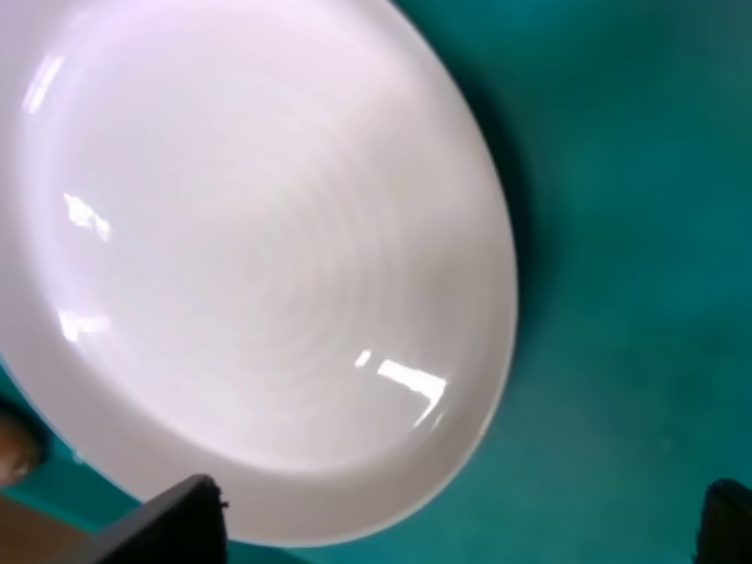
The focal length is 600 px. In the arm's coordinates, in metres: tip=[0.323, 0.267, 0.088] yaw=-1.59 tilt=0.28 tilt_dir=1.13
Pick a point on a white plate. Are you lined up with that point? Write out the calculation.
White plate: at (223, 207)
Where the gripper would land: (533, 331)
Error right in the image ≈ -0.098 m
Error up in the image ≈ 0.031 m
Image right, in the arm's axes = (cos(yaw), sin(yaw)) = (cos(-1.59), sin(-1.59)) = (-0.019, -1.000)
Image up, in the arm's axes = (-sin(yaw), cos(yaw)) = (1.000, -0.019)
Move = error right * image right + error up * image up = -0.098 * (-0.019, -1.000) + 0.031 * (1.000, -0.019) = (0.033, 0.097) m
Target = tip + move = (0.323, 0.267) + (0.033, 0.097) = (0.356, 0.364) m
Distance to move = sqrt(0.033^2 + 0.097^2) = 0.102 m
Lined up (within 0.02 m)? 0.102 >= 0.02, so no
